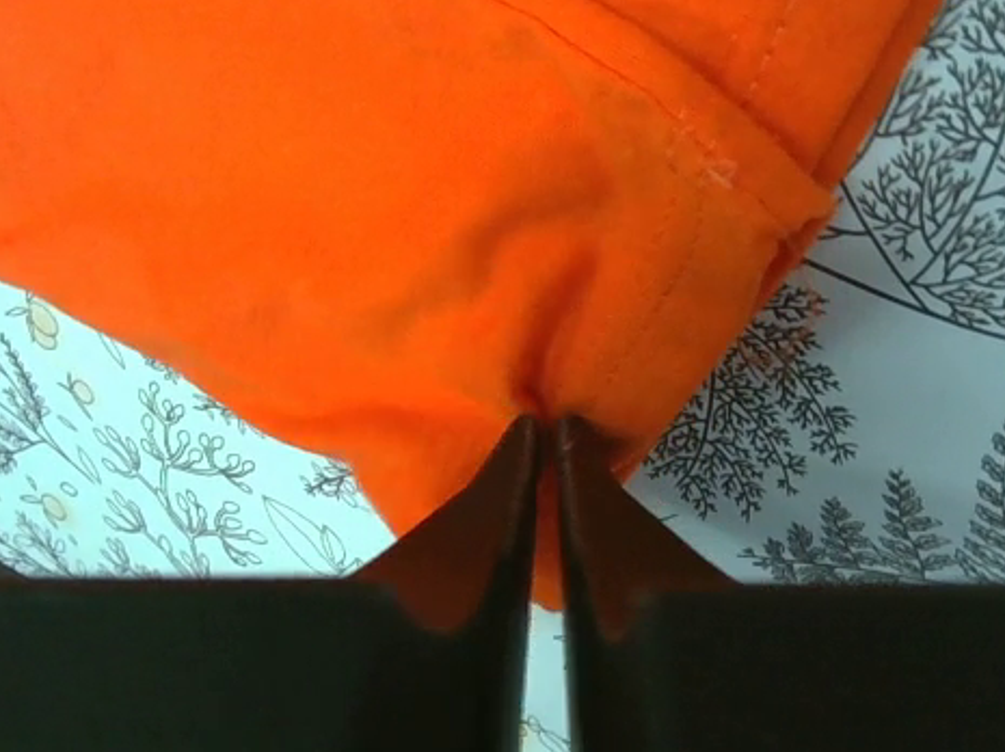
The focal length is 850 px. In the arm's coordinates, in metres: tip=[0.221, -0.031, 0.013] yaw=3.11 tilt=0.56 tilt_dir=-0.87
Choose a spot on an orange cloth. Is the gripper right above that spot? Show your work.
Orange cloth: at (431, 119)
Spot straight below the gripper: (546, 433)
Gap right in the picture ≈ -0.018 m
Gap up in the picture ≈ 0.054 m
Picture right, in the arm's axes = (cos(yaw), sin(yaw)) = (cos(3.11), sin(3.11)) = (-1.000, 0.032)
Picture up, in the arm's axes = (-sin(yaw), cos(yaw)) = (-0.032, -1.000)
Move = gap right × picture right + gap up × picture up = -0.018 × (-1.000, 0.032) + 0.054 × (-0.032, -1.000) = (0.016, -0.055) m
Target = tip + move = (0.221, -0.031) + (0.016, -0.055) = (0.237, -0.086) m
Length of the move = √(0.016² + (-0.055)²) = 0.057 m
Lined up (within 0.02 m)? 0.057 ≥ 0.02, so no
